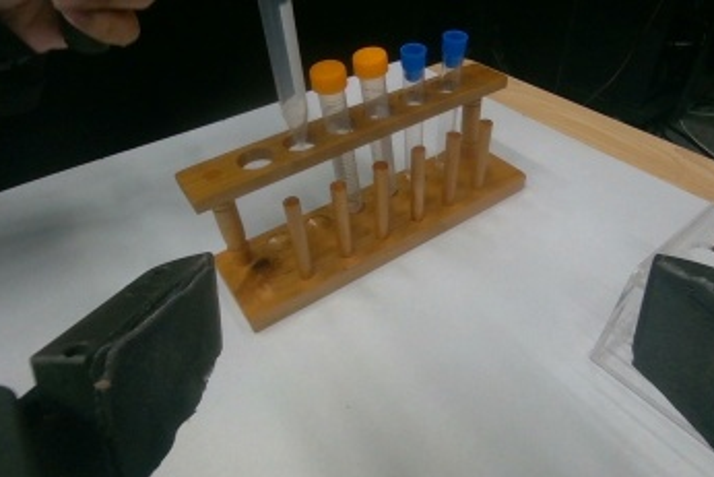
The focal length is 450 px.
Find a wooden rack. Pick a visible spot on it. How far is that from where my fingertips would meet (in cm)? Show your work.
Where the fingertips would meet: pixel (416, 273), depth: about 11.2 cm
Wooden rack: pixel (283, 267), depth: about 29.7 cm
Forward = object depth - fingertip depth = 29.7 - 11.2 = 18.5 cm
Right of the fingertips: about -7.3 cm
Down from the fingertips: about 0.7 cm
Straight-line distance = sqrt(forward^2 + right^2 + down^2) = sqrt(18.5^2 + (-7.3)^2 + 0.7^2) = 19.9 cm
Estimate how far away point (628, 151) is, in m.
0.439
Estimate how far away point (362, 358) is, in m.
0.262
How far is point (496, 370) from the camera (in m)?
0.251
